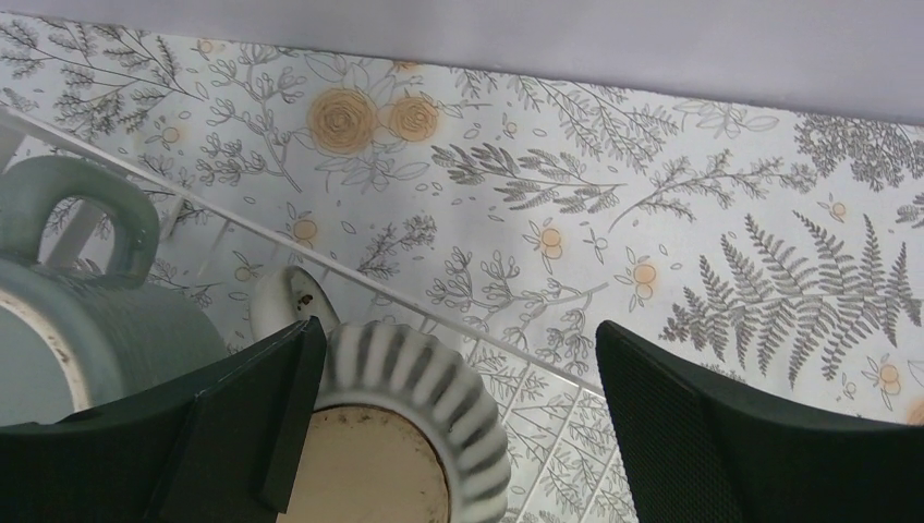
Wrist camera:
the grey cup at <76, 316> vs the ribbed cup at <437, 380> closer to fingers ... The ribbed cup
